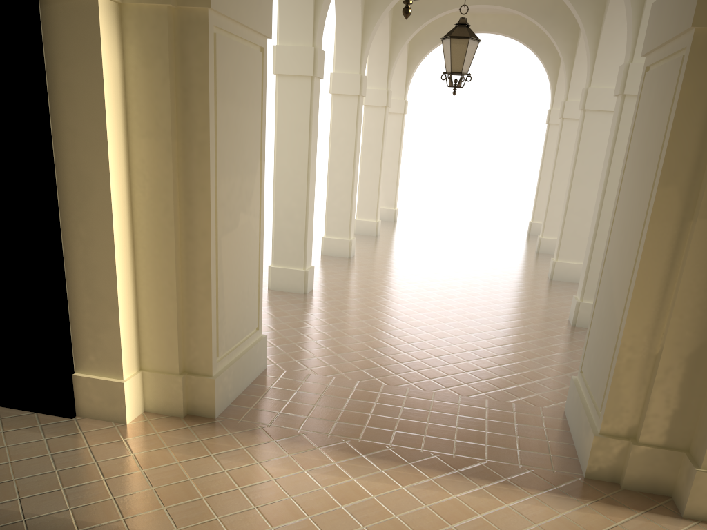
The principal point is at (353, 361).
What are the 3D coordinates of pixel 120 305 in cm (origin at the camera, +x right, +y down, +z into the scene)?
(-208, -50, 540)

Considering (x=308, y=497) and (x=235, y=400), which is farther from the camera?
(x=235, y=400)

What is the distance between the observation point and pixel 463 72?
7.63 meters

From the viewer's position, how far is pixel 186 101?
506 cm

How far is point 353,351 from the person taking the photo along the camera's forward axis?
26.7 feet

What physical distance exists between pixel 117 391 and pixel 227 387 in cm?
107

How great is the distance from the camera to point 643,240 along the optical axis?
15.5ft

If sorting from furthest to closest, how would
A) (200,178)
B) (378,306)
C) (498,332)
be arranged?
(378,306), (498,332), (200,178)

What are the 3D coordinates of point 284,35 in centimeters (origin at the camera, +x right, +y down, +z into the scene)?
(-109, -516, 957)

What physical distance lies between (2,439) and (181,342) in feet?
5.71

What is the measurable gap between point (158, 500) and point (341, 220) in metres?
10.6

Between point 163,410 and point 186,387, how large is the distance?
340 millimetres

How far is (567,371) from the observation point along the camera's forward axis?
7.99m

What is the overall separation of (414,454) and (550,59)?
17801mm

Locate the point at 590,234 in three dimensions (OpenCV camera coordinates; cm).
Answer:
(386, -207, 985)

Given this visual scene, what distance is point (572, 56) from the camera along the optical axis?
15510mm

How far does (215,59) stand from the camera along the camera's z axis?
5049 millimetres

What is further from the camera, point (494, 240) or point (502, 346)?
point (494, 240)

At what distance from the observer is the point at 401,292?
11.5 m

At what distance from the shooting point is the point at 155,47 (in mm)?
4873

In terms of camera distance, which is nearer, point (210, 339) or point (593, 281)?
point (210, 339)

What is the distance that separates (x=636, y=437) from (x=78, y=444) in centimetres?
485

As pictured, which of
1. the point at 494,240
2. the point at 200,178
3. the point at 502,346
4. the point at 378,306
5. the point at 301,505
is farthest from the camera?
the point at 494,240
